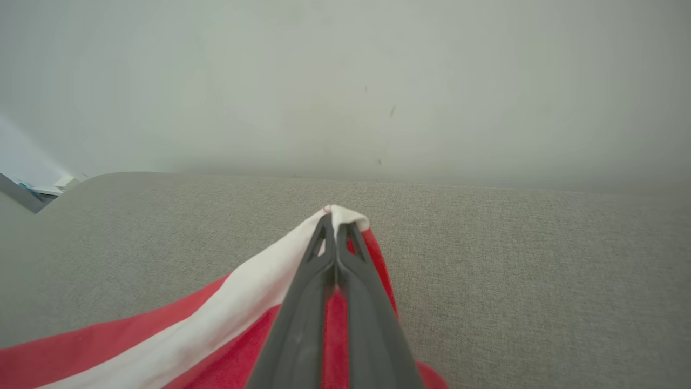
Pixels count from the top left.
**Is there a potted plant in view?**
No, there is no potted plant in view.

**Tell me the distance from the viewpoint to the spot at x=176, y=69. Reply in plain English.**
That's 0.412 m.

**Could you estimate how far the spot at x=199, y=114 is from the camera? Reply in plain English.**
It's roughly 0.465 m from the lens.

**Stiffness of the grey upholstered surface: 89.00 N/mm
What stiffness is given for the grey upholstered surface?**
89.00 N/mm

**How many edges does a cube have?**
A cube has 12 edges.

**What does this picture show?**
A dark gripper is pinching a piece of red and white striped fabric in front of a grey upholstered surface and a pale wall.

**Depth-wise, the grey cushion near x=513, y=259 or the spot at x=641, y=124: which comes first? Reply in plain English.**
Pretty sure it's the grey cushion near x=513, y=259.

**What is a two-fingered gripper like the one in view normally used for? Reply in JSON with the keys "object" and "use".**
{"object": "gripper", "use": "grasping and holding things"}

